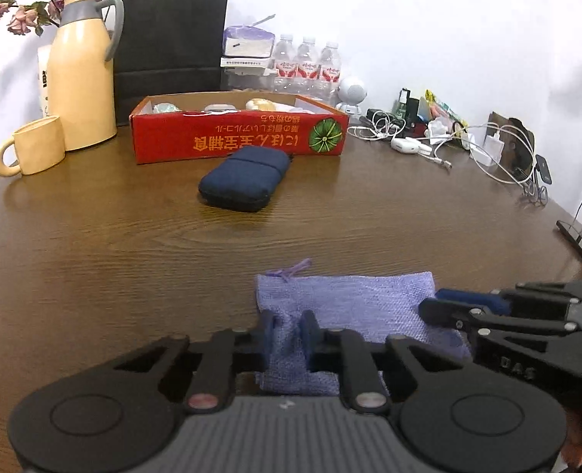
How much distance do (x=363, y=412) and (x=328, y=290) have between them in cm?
13.7

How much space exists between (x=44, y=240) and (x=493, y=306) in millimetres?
368

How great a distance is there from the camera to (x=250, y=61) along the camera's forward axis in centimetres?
49.8

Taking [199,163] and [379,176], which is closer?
[199,163]

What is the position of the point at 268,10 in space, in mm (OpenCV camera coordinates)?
(-54, -568, 552)

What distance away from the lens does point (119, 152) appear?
37.9 centimetres

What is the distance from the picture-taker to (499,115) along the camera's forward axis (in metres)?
0.88

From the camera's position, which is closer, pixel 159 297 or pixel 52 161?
pixel 159 297

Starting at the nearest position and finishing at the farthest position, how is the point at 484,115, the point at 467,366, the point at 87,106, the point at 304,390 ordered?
the point at 467,366 < the point at 304,390 < the point at 87,106 < the point at 484,115

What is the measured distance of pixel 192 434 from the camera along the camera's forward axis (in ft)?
0.15

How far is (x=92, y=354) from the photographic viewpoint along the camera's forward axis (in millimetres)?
127

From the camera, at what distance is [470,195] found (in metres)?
0.41

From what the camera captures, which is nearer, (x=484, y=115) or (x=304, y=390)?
(x=304, y=390)

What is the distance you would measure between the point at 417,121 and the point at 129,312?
898 mm

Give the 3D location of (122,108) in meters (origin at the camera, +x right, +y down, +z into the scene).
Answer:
(-0.371, -0.287, 0.507)

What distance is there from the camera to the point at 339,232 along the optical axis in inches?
10.26

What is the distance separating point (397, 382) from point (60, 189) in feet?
1.31

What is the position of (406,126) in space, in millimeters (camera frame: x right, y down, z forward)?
(352, -339, 778)

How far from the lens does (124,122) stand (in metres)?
0.53

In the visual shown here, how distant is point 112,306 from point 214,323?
0.238ft

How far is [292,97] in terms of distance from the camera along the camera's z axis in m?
0.57

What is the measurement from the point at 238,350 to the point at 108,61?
531 mm

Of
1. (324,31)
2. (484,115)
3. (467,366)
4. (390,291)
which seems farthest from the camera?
(484,115)
